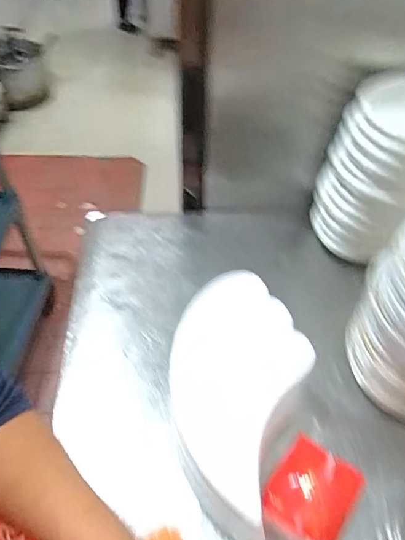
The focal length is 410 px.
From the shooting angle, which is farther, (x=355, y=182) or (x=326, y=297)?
(x=326, y=297)

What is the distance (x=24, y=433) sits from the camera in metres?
0.320

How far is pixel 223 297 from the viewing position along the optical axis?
577 mm

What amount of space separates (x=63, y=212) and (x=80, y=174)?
29.8 cm

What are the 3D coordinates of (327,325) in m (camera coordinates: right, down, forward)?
(0.238, 0.108, 0.783)

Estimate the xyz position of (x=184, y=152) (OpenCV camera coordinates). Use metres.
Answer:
(-0.036, -0.227, 0.815)

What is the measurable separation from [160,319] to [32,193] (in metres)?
1.713

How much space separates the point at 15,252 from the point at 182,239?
1.296 m

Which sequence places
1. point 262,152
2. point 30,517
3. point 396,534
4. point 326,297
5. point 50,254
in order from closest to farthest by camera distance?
point 30,517
point 396,534
point 326,297
point 262,152
point 50,254

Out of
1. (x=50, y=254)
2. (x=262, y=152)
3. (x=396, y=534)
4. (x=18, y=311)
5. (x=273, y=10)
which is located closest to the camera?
(x=396, y=534)

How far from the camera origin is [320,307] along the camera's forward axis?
31.09 inches

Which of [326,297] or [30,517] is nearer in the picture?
[30,517]

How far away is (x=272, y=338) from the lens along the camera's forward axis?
0.545 meters

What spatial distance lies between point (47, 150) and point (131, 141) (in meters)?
0.493

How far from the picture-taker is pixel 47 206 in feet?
6.949

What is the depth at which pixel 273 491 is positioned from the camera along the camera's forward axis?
47.7cm

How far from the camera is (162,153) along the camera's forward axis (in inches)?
98.54

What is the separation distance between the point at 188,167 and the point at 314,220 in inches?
10.64

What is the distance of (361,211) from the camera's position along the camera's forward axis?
0.698 m

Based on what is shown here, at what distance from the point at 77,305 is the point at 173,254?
20.2cm

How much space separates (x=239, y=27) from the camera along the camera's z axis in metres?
1.352

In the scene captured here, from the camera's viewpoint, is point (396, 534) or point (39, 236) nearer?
point (396, 534)

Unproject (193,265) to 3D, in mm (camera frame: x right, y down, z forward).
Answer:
(-17, -8, 768)
